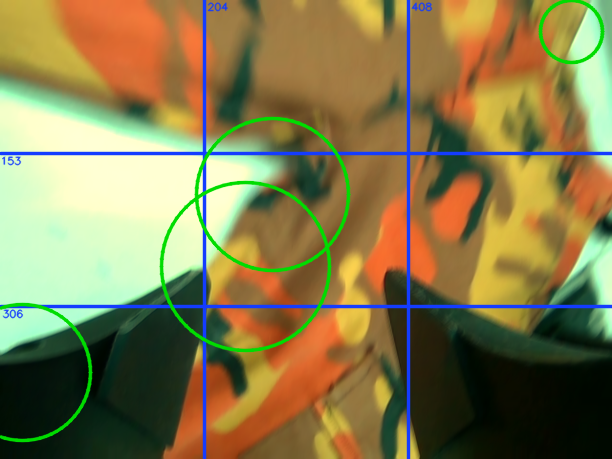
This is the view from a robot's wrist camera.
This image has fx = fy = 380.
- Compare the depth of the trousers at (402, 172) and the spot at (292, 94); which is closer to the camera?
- the spot at (292, 94)
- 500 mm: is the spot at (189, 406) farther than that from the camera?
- no
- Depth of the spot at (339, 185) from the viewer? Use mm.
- about 251 mm
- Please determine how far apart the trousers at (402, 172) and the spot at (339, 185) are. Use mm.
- about 58 mm
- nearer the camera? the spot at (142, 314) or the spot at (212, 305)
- the spot at (142, 314)
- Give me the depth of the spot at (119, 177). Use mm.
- about 193 mm
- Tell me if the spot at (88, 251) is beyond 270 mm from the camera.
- no
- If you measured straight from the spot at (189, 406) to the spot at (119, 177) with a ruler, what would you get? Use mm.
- about 128 mm
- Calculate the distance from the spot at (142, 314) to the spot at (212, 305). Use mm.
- about 117 mm
